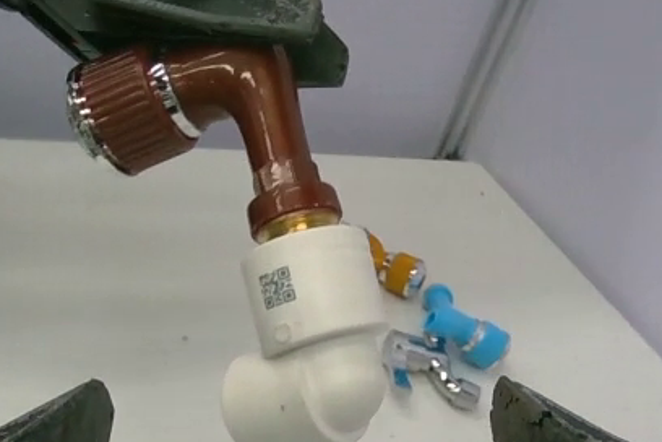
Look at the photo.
Input: Pick false or true: the light blue faucet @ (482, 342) is to the left of the white elbow fitting.
[A] false
[B] true
Output: [A]
Input: Does the light blue faucet fail to be farther from the lens than the white elbow fitting?
[A] no
[B] yes
Output: [A]
Input: Suppose the light blue faucet is dragged straight away from the white elbow fitting. Which way does it move in the camera's view, right or left?
[A] right
[B] left
Output: [A]
Input: Stretching a string straight from the camera to each, which of the white elbow fitting or the light blue faucet needs more string?
[A] the light blue faucet
[B] the white elbow fitting
Output: [A]
